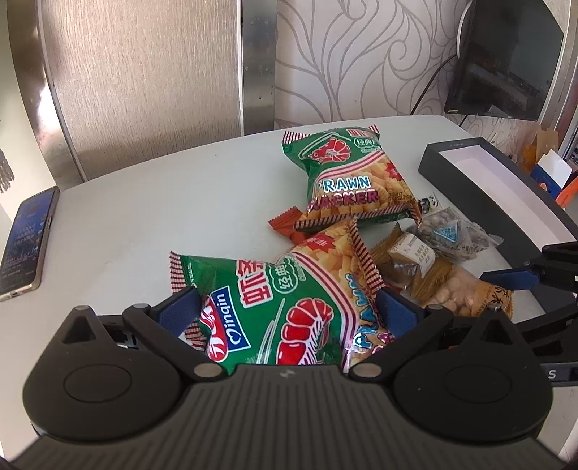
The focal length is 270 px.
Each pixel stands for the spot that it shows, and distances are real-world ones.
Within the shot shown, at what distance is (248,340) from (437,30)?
0.732 meters

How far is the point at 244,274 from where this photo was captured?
0.427ft

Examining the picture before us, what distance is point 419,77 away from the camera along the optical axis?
0.541 m

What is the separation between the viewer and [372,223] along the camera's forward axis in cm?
22.3

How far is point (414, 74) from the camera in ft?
1.736

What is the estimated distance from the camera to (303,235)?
21.9 cm

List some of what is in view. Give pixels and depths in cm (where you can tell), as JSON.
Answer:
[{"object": "white table", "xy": [152, 202], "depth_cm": 26.1}, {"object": "phone", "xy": [25, 238]}]

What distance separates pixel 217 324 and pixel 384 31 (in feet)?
1.936

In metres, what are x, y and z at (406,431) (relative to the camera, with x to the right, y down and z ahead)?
(0.023, 0.040, 0.038)

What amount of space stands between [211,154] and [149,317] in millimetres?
279

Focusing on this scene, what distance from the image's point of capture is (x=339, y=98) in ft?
1.688

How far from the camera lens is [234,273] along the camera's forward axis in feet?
0.430

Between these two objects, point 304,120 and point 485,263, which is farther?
point 304,120

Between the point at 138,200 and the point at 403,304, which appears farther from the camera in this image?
the point at 138,200

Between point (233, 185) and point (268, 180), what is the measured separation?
3.9cm

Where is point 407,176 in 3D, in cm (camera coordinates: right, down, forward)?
(15.1, -6.3, 31.5)

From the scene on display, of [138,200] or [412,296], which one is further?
[138,200]

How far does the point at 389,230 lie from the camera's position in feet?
0.813
